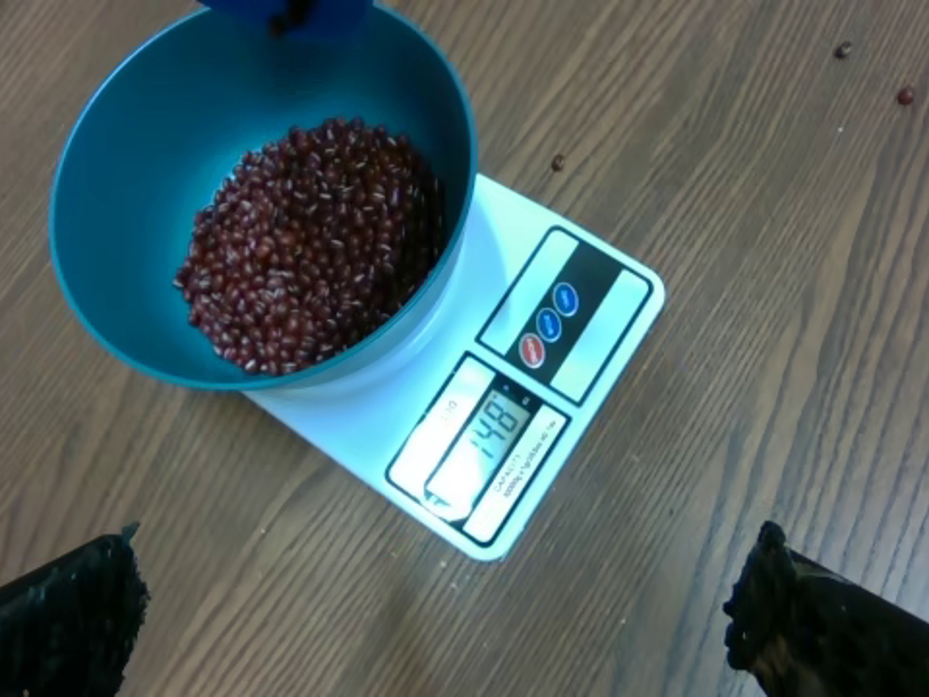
What's the fingertip-to-target distance if the target is the flat white rectangular scale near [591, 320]? Reply in plain English. 20.5 centimeters in a straight line.
Is the gripper going to be short of the small dark red-brown beans even after moving 9.8 centimeters in the direction it points? Answer yes or no. yes
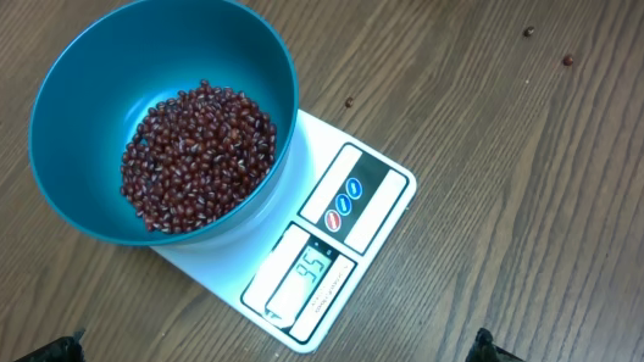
What's the fingertip-to-target distance if the target is the bowl near [164, 56]? Reply in plain English. 26.2 centimeters in a straight line.
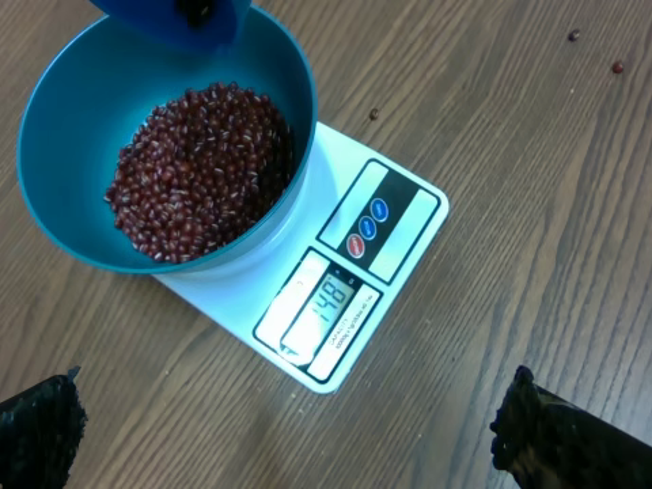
What's the fingertip-to-target distance if the target is the bowl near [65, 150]? Reply in plain English. 24.1 centimeters in a straight line.
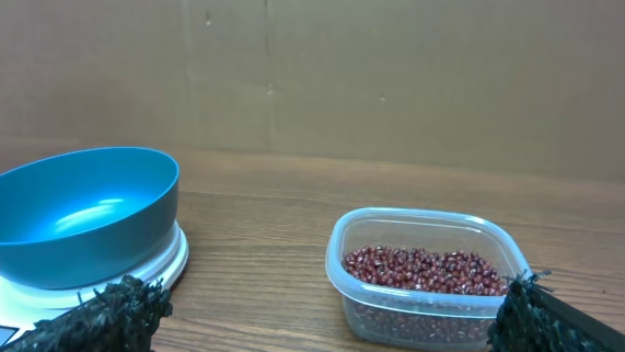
What's the fingertip-to-target distance if the target is the round blue bowl near [79, 213]? Reply in plain English. 38.7 centimeters in a straight line.
